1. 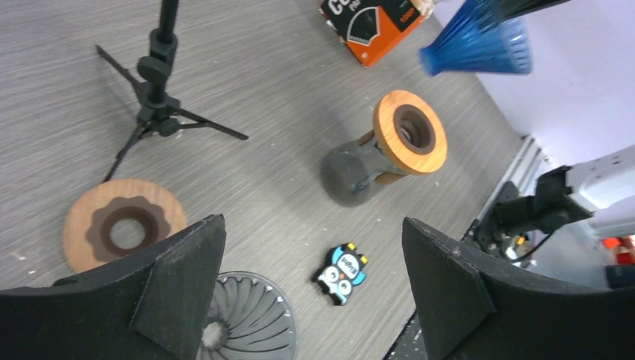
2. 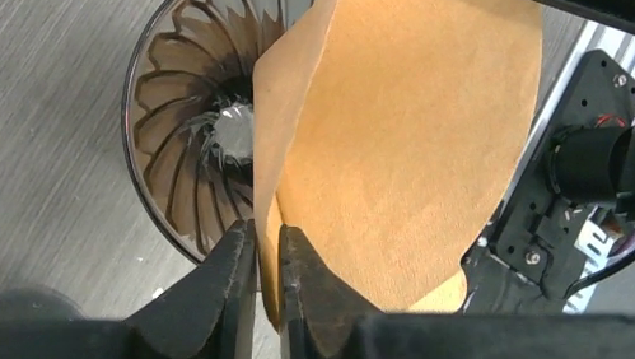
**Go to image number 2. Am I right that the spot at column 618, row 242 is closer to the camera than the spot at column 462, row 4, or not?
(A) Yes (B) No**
B

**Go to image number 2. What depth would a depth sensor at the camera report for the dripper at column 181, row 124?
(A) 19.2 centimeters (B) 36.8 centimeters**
A

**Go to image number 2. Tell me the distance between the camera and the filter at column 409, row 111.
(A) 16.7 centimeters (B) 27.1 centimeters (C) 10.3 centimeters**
A

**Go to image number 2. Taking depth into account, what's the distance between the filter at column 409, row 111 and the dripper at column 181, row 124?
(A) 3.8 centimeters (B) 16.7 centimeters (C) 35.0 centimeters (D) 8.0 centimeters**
D

